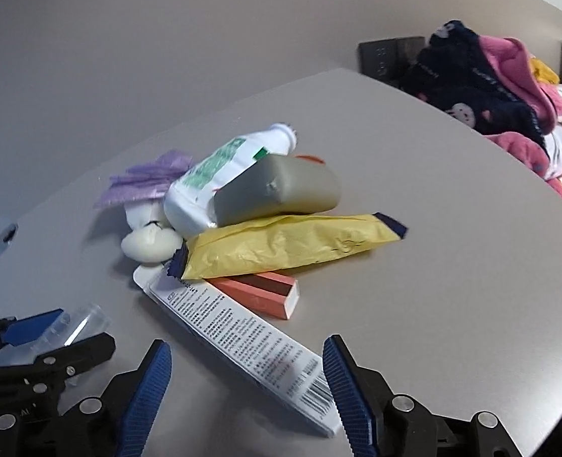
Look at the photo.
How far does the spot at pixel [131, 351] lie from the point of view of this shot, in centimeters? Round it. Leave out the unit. 18
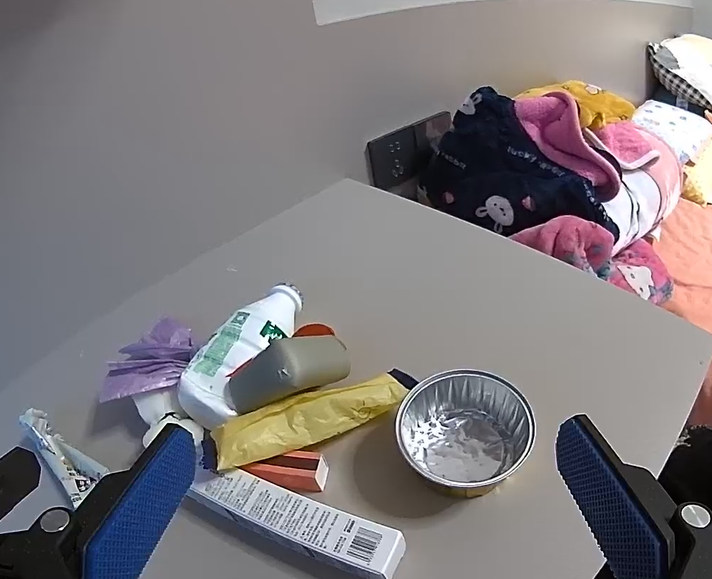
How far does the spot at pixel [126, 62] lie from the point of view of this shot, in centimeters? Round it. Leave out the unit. 35
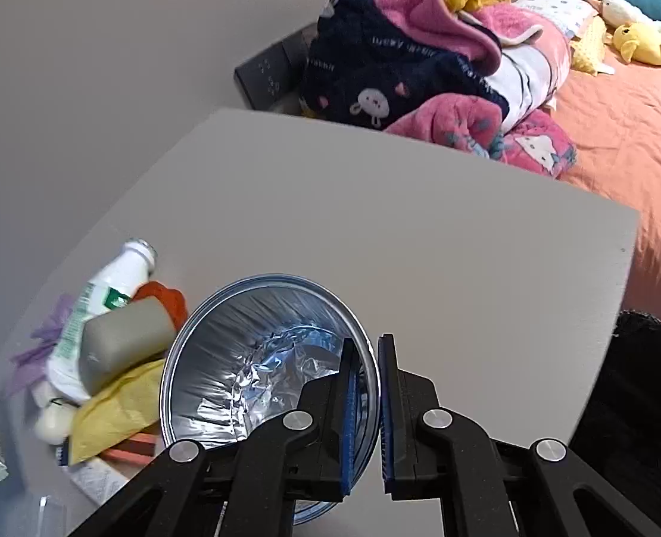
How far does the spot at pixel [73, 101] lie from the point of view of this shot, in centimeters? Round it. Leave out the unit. 31
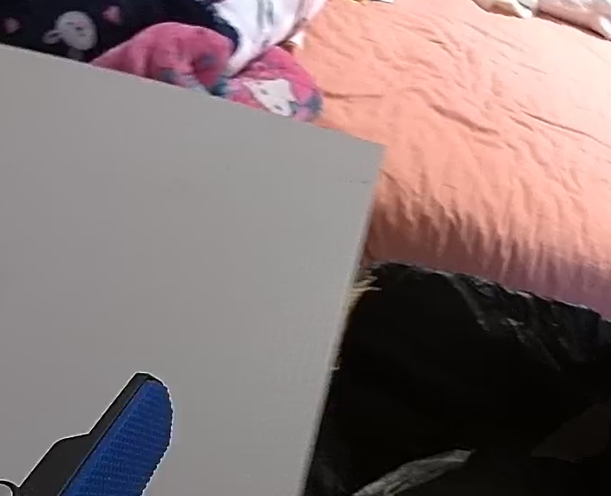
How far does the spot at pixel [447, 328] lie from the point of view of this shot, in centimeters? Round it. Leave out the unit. 43
